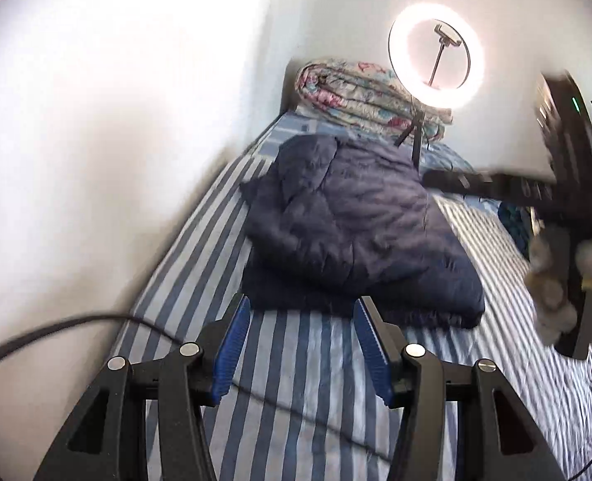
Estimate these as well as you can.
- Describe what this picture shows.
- A black gripper reaches over a striped bed with a dark, loosely folded padded cloth on it, with a floral bundle and a lit ring light behind and part of another robot arm at the right.
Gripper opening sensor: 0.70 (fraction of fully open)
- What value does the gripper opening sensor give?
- 0.70 of fully open
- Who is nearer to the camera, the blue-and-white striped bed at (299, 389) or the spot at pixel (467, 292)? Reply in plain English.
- That would be the blue-and-white striped bed at (299, 389).
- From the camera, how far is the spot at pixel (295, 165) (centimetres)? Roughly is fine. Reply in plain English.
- I'd estimate 36 cm.
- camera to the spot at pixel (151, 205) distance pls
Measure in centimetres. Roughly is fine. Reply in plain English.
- The spot at pixel (151, 205) sits about 26 cm away.
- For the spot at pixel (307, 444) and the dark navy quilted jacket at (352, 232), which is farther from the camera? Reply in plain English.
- The dark navy quilted jacket at (352, 232) is the more distant one.
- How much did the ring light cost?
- I can't tell its price from the photo.
